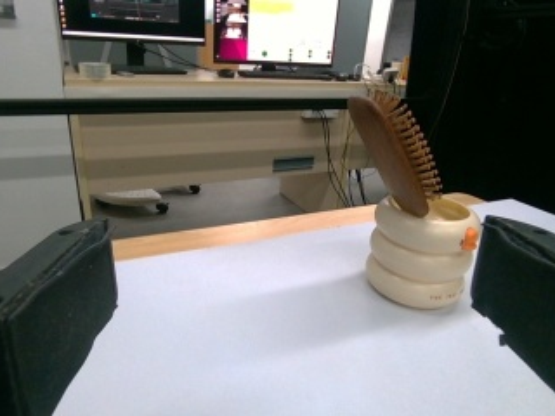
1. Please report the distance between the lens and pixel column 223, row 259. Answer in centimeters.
45.3 cm
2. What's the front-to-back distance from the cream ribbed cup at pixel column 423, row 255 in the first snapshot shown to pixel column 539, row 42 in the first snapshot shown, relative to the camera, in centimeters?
101.0 cm
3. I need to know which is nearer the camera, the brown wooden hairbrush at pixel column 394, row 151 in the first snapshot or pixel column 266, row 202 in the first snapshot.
The brown wooden hairbrush at pixel column 394, row 151 in the first snapshot
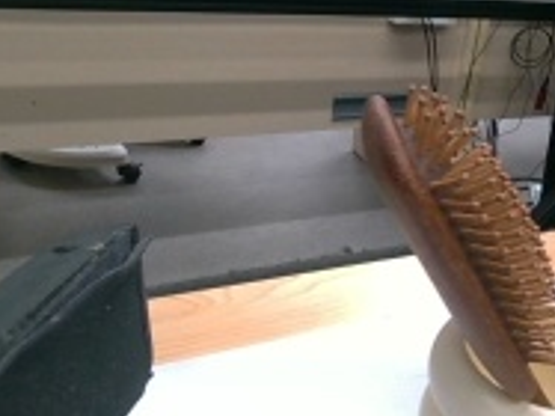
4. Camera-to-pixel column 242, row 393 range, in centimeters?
38.6 cm
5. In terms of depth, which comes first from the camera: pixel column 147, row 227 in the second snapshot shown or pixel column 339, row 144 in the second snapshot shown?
Pixel column 147, row 227 in the second snapshot shown
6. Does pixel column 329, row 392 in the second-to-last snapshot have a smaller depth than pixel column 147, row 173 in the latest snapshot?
Yes
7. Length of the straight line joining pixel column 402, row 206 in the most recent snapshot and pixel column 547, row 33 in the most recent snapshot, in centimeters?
163.9 cm
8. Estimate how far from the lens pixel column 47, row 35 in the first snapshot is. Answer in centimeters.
111.1 cm
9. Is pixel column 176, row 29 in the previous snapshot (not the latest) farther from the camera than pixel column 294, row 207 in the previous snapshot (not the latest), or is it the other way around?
Pixel column 294, row 207 in the previous snapshot (not the latest)
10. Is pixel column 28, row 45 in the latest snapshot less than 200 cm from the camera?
Yes
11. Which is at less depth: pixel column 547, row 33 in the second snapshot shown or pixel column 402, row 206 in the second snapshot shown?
Pixel column 402, row 206 in the second snapshot shown
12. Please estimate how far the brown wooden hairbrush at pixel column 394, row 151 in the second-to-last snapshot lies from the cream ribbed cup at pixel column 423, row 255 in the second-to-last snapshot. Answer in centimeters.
11.2 cm
